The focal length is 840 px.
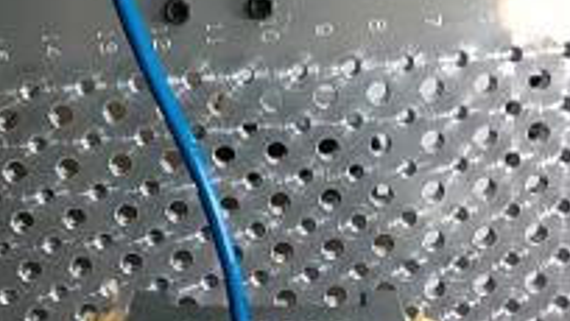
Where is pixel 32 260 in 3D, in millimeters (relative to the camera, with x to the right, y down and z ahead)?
(-99, 39, 326)

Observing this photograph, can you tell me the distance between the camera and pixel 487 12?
31.8cm

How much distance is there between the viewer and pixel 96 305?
330 mm

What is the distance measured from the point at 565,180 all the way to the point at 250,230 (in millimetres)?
124

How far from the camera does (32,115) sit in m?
0.314

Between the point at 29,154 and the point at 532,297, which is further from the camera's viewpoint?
the point at 532,297

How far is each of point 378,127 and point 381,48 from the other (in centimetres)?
2.9

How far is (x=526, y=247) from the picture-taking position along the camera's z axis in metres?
0.336

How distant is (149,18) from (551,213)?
0.172 metres

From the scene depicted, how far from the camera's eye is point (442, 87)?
0.323 m

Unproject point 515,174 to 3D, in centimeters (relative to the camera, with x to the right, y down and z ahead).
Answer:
(8.9, 0.6, 33.0)

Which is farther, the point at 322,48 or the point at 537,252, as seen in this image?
the point at 537,252

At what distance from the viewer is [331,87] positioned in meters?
0.320

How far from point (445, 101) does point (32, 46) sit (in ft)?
0.509

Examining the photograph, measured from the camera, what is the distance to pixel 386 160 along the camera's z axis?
32.6 cm

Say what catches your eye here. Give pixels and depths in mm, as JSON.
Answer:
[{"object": "perforated table", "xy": [537, 9], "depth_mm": 318}]

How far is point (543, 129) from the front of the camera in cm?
33.1
